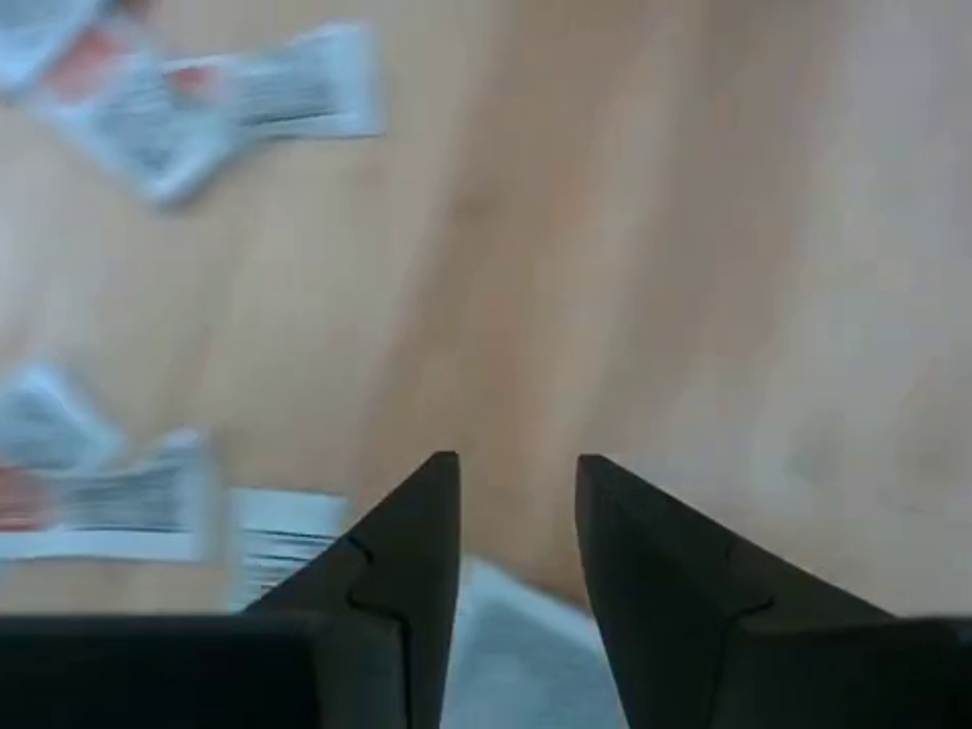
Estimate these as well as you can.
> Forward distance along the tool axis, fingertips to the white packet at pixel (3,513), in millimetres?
33 mm
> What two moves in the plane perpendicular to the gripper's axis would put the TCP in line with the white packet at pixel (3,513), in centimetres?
left 11.4 cm and down 2.9 cm
